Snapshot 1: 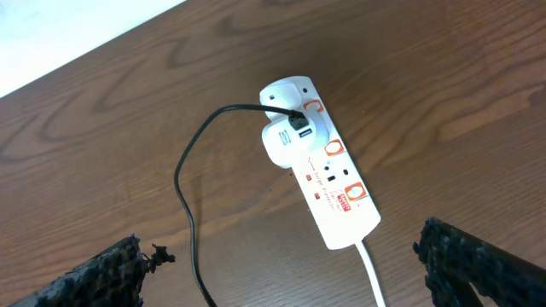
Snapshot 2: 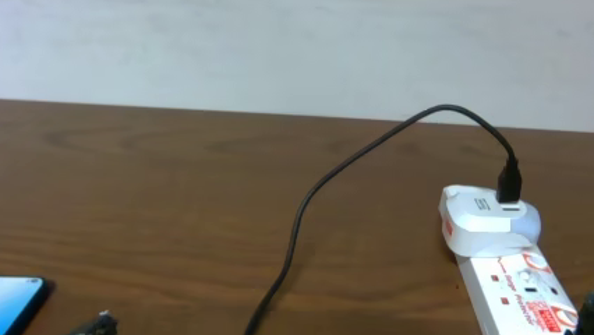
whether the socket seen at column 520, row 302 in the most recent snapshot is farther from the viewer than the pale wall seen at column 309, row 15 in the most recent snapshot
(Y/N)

N

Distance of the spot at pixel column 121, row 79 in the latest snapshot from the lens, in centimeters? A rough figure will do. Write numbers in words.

Sixty-three centimetres

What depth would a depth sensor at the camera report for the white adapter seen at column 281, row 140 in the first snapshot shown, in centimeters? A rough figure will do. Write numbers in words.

Thirty centimetres

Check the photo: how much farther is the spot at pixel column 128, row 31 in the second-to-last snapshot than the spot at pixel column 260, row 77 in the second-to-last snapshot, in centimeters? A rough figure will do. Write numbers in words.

Seven centimetres

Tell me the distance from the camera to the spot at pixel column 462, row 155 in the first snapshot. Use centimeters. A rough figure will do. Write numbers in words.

Thirty-one centimetres

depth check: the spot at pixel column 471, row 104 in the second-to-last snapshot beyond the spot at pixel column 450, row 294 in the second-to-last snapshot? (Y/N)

Y

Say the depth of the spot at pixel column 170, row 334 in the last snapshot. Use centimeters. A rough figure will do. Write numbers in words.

Thirty centimetres

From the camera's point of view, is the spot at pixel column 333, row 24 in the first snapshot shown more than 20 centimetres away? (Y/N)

Y

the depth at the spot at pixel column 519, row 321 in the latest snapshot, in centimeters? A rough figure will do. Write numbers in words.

Twenty-eight centimetres

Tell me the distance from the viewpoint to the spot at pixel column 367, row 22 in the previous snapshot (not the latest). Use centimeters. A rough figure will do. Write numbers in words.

Thirty-seven centimetres

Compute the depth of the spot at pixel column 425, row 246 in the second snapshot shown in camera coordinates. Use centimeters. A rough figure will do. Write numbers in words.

Thirty-nine centimetres

